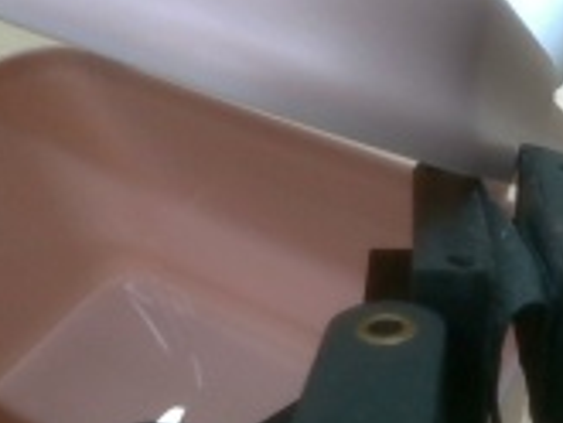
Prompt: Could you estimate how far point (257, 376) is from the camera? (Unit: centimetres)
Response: about 33 centimetres

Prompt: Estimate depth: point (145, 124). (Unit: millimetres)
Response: about 307 millimetres

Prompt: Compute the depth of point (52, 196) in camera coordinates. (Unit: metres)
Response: about 0.34 metres

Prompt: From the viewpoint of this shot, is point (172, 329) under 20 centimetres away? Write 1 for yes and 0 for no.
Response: 0

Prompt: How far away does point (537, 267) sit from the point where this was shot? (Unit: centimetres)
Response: about 8 centimetres

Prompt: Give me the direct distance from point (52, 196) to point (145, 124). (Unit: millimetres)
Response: about 58 millimetres

